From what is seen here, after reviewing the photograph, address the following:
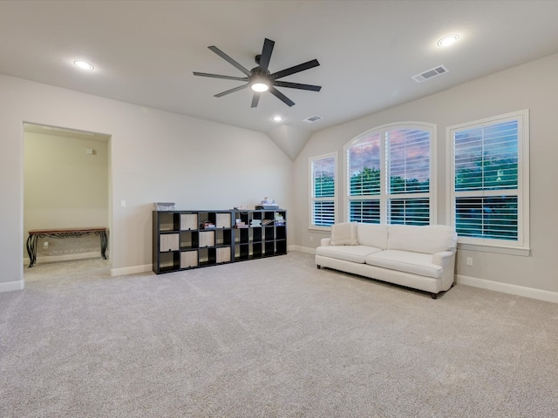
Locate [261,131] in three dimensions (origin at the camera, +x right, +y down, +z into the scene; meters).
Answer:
(-0.44, -1.90, 6.30)

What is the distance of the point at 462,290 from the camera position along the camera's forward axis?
3.58m

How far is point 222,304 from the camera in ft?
10.2

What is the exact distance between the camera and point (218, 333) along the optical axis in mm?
2396

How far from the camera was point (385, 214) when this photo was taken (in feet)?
16.0

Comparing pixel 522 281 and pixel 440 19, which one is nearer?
pixel 440 19

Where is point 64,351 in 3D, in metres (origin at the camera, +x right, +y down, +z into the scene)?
(-1.77, 1.17, 2.10)

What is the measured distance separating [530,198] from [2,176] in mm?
7170

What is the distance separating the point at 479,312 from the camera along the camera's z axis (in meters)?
2.85

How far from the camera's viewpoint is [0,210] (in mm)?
3594

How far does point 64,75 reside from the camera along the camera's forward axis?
357 centimetres

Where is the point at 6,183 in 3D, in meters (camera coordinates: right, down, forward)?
(-3.86, -0.36, 3.63)

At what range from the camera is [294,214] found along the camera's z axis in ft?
22.6

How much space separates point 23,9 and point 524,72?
18.6 feet

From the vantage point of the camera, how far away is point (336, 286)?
374cm

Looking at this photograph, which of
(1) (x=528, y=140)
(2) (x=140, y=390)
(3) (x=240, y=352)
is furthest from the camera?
(1) (x=528, y=140)

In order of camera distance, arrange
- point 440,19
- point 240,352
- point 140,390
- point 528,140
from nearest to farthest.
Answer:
1. point 140,390
2. point 240,352
3. point 440,19
4. point 528,140

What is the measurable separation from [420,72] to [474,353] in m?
3.39

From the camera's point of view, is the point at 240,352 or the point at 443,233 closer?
the point at 240,352

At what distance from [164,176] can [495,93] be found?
18.0 feet

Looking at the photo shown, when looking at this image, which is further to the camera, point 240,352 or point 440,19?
point 440,19

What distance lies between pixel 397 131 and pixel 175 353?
4774mm

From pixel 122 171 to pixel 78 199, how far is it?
8.19 feet
